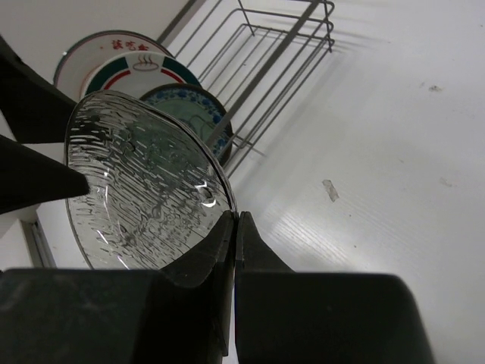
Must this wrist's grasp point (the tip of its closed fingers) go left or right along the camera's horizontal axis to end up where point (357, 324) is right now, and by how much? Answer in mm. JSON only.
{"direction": "right", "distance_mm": 17}

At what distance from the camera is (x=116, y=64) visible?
39.0 cm

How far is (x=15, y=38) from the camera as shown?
20.93 inches

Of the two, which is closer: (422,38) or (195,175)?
(195,175)

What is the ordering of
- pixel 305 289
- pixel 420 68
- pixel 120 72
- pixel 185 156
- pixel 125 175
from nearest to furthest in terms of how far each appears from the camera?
1. pixel 305 289
2. pixel 185 156
3. pixel 125 175
4. pixel 420 68
5. pixel 120 72

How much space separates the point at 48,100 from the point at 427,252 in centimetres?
34.7

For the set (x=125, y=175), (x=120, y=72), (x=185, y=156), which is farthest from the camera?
(x=120, y=72)

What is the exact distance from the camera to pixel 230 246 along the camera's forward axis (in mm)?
100

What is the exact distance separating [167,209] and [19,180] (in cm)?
9.0

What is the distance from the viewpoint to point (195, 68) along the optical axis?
1.952 ft

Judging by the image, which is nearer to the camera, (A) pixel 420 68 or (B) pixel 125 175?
(B) pixel 125 175

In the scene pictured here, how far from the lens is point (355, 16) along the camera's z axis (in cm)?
45.0

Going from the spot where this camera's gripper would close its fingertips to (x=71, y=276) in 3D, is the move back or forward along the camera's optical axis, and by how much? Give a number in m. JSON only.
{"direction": "back", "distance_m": 0.116}

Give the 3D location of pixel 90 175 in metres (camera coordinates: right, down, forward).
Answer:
(-0.100, -0.003, 0.187)

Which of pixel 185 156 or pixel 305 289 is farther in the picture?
pixel 185 156

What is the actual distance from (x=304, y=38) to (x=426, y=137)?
0.264 meters

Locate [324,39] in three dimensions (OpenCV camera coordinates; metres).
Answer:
(0.112, -0.208, 0.437)

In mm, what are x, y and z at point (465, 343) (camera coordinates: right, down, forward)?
(175, 132, 239)

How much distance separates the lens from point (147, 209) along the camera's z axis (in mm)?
176

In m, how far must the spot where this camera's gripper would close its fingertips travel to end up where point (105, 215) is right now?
0.097

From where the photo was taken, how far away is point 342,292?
0.105 feet

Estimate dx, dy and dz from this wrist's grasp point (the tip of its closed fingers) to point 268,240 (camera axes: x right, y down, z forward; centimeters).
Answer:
(3.0, 5.4, 21.3)

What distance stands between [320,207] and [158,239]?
219 mm

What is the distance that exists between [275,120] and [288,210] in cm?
14.3

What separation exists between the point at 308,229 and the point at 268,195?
73 millimetres

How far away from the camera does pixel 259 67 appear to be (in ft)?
1.643

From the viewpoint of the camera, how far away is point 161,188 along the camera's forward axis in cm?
16.8
